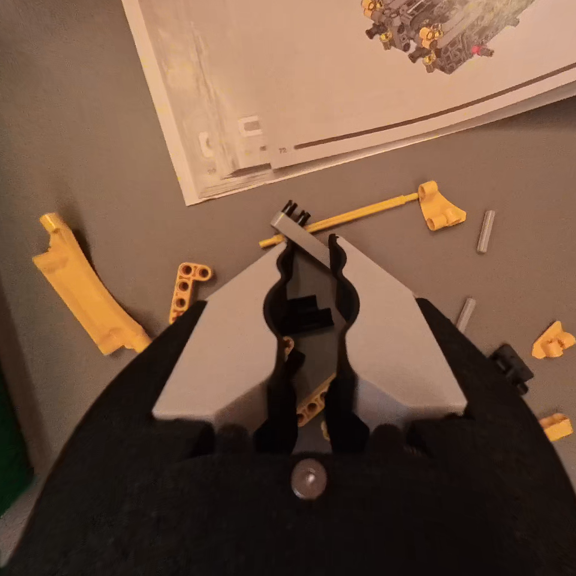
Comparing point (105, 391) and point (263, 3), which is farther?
point (263, 3)

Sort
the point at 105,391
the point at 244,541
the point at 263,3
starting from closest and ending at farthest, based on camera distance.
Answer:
the point at 244,541 < the point at 105,391 < the point at 263,3

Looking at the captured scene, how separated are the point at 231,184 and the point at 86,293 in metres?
0.09

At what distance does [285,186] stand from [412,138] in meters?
0.07

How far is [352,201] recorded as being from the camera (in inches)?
6.10

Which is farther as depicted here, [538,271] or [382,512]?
[538,271]

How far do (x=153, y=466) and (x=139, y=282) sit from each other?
4.58 inches

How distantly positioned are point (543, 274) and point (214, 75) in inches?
8.12

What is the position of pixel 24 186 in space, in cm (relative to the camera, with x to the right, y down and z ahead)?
(-12.5, -5.0, 15.5)

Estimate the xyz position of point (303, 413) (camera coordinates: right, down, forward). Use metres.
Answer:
(0.009, 0.062, 0.156)

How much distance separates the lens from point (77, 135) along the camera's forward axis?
15.3 cm

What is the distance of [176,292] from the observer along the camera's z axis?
0.498ft

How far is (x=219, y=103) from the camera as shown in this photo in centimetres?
15.0

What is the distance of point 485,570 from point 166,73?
0.660ft

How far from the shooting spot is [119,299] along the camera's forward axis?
6.26 inches

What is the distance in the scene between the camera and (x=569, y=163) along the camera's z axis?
0.499ft

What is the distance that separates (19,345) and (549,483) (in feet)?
0.67

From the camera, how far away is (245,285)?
0.10 metres

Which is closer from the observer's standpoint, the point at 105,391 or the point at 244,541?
the point at 244,541

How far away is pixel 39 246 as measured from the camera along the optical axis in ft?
0.52

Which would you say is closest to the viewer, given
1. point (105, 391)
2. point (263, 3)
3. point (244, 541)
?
point (244, 541)

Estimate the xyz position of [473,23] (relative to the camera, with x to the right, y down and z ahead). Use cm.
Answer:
(9.5, -13.6, 13.7)

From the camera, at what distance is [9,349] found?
161 millimetres
